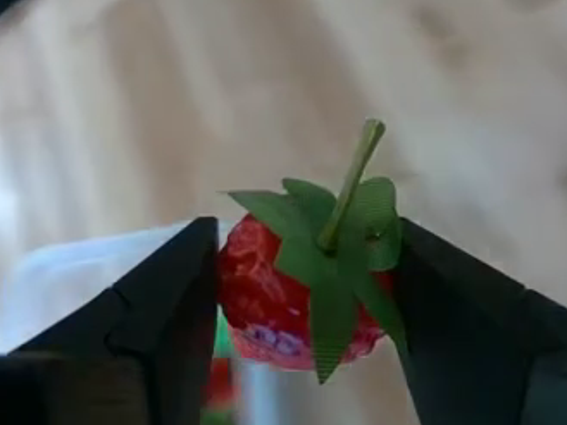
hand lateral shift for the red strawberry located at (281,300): Left 0.7 centimeters
